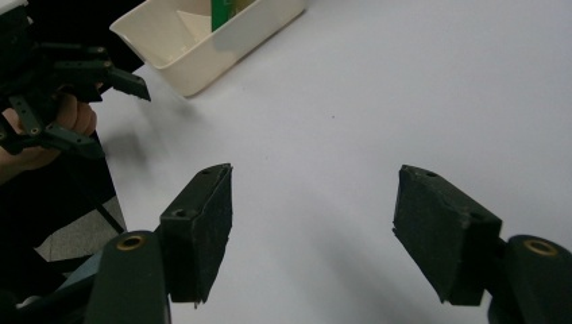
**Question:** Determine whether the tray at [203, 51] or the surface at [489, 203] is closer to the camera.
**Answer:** surface at [489, 203]

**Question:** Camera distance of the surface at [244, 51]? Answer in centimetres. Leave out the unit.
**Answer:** 36.9

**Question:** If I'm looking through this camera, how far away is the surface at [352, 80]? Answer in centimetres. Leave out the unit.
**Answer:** 26.2

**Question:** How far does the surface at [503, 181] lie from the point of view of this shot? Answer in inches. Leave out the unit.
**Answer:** 6.0

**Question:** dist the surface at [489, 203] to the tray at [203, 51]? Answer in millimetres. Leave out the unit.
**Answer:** 308

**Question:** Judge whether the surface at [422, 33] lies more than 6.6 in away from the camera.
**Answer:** Yep

